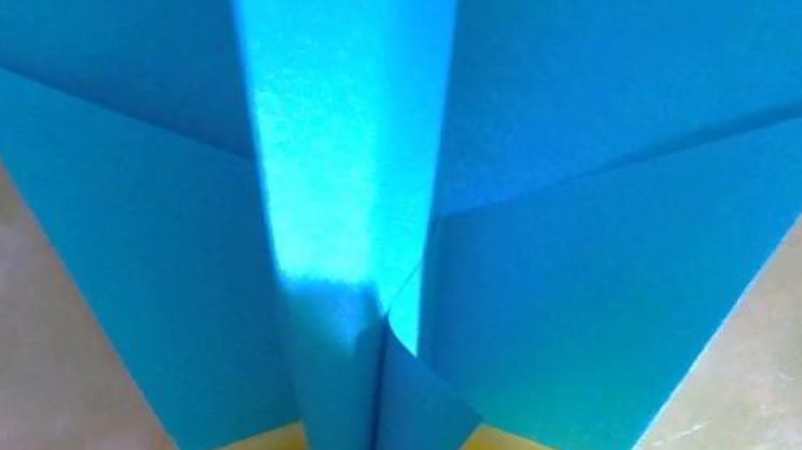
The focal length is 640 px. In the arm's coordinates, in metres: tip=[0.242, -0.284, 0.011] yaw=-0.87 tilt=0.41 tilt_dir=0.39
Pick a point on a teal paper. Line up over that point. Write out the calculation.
Teal paper: at (405, 131)
Where the gripper would land: (383, 405)
Gap right in the picture ≈ -0.001 m
Gap up in the picture ≈ 0.041 m
Picture right, in the arm's axes = (cos(yaw), sin(yaw)) = (cos(-0.87), sin(-0.87)) = (0.645, -0.764)
Picture up, in the arm's axes = (-sin(yaw), cos(yaw)) = (0.764, 0.645)
Move = gap right * picture right + gap up * picture up = -0.001 * (0.645, -0.764) + 0.041 * (0.764, 0.645) = (0.031, 0.027) m
New position = tip + move = (0.242, -0.284) + (0.031, 0.027) = (0.273, -0.257) m
Length of the move = sqrt(0.031^2 + 0.027^2) = 0.041 m
Lined up before moving (within 0.02 m)? 0.041 >= 0.02, so no
